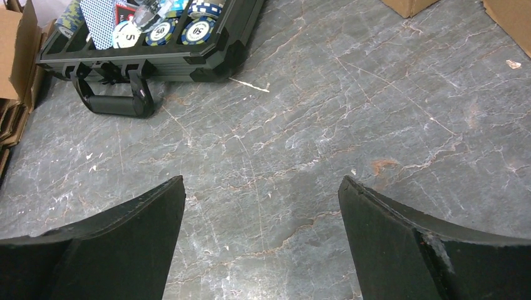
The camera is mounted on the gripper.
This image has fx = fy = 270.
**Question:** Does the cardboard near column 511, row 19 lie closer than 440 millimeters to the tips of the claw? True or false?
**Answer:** True

